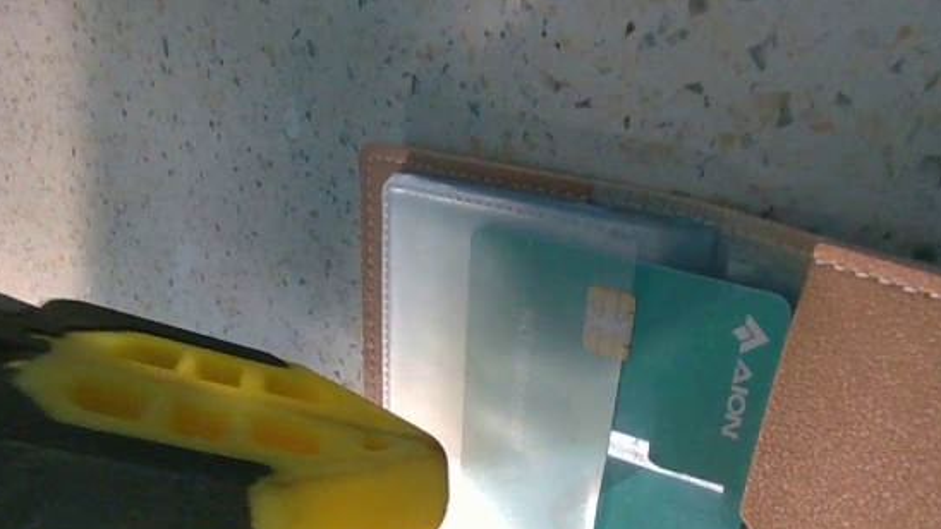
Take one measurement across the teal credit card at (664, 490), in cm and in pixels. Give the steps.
True span ≈ 2.3 cm
Edge pixels: (603, 481), (739, 503)
Apparent span = √((739 - 603)² + (503 - 481)²) = 138 px
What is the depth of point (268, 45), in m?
0.165
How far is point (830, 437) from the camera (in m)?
0.090
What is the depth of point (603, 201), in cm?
11.6
